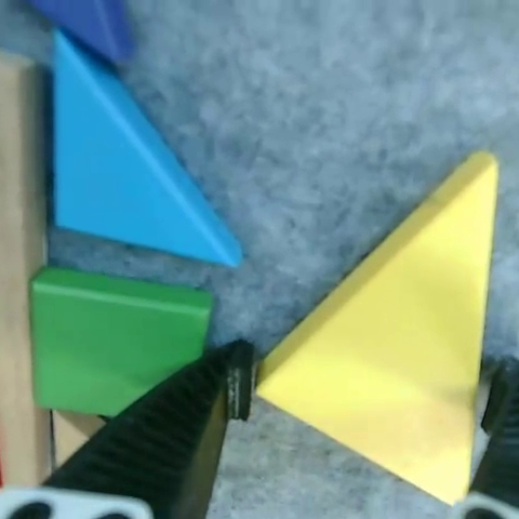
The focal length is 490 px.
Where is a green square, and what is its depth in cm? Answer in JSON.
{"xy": [112, 336], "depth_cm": 10.2}
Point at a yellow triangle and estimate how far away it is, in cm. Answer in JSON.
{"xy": [394, 356], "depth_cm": 10.0}
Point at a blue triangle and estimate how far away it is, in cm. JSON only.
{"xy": [112, 173], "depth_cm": 8.3}
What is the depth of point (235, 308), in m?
0.108
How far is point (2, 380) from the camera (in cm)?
10.9
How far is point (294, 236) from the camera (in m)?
0.098
